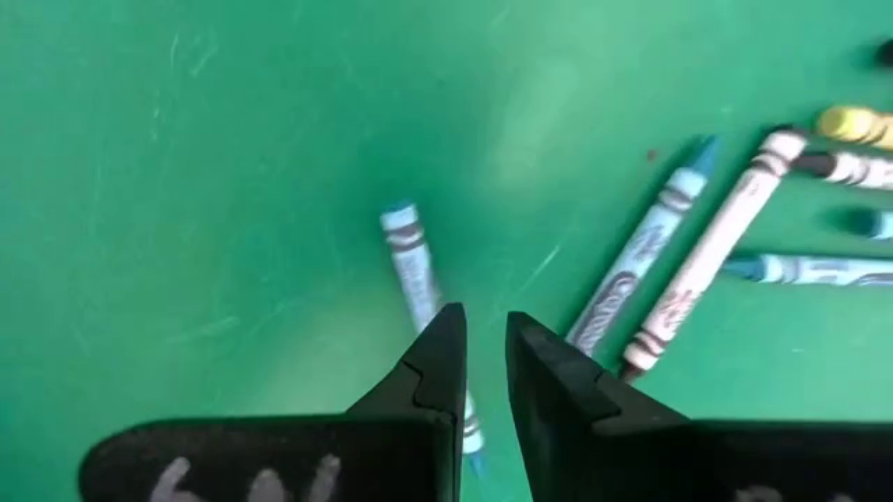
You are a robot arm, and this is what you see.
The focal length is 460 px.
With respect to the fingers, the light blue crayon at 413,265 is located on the left.
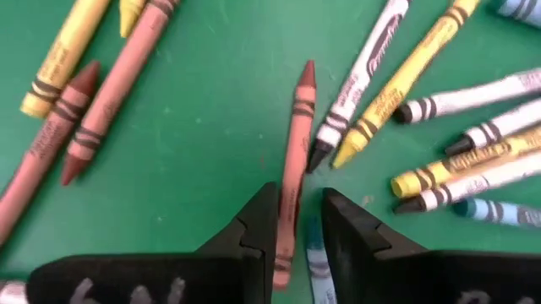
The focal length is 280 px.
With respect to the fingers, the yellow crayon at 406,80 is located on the right.
